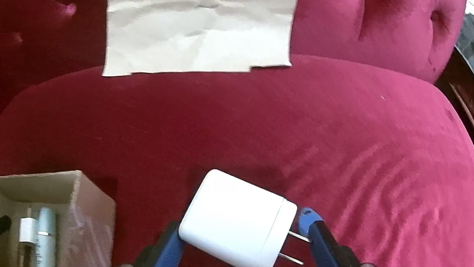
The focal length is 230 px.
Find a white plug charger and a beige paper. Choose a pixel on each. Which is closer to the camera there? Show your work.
White plug charger: pixel (234, 221), depth ≈ 10.3 cm
Beige paper: pixel (198, 2), depth ≈ 27.5 cm
Comparison: 10.3 < 27.5
Answer: white plug charger
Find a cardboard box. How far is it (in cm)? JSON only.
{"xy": [86, 212], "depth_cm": 14.9}
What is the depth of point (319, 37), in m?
0.330
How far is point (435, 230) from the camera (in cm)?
20.5
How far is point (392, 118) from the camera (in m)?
0.282
